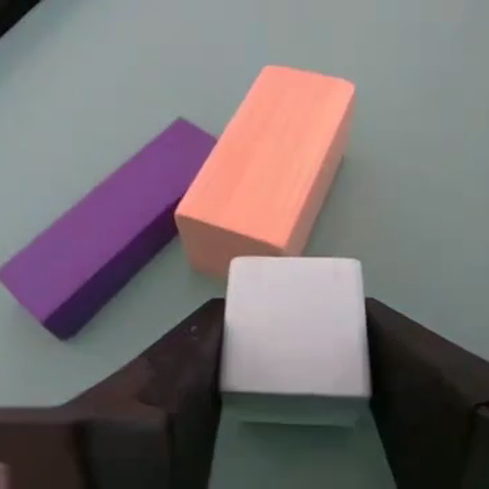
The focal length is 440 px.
Between the mint-green cube near (296, 319) and the salmon-pink block near (266, 156), which object is the closer one to the gripper's fingertips?
A. the salmon-pink block
B. the mint-green cube
B. the mint-green cube
Taking the purple bar near (107, 224) as the fixed target, in which direction, right or left, must the mint-green cube near (296, 319) travel within the frame?
A. left
B. right
A. left
i'm wondering: would 10mm forward leave the fingertips short of the purple bar near (107, 224)?
A. Yes
B. No
A. Yes
Which vertical image direction gets the gripper out of the way of the purple bar near (107, 224)?
A. down
B. up
A. down
